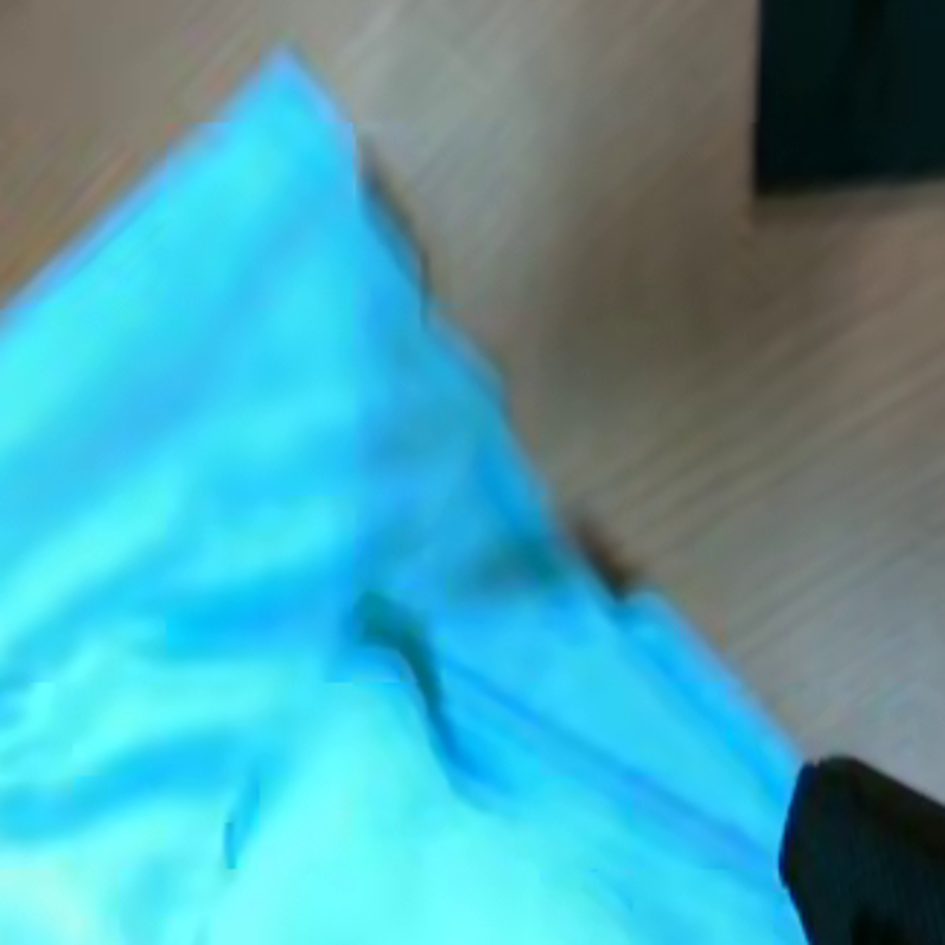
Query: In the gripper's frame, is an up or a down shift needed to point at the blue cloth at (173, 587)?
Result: down
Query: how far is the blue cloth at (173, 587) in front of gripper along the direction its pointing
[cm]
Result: 19.1 cm
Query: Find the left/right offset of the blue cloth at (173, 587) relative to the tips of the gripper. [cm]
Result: 5.7 cm left
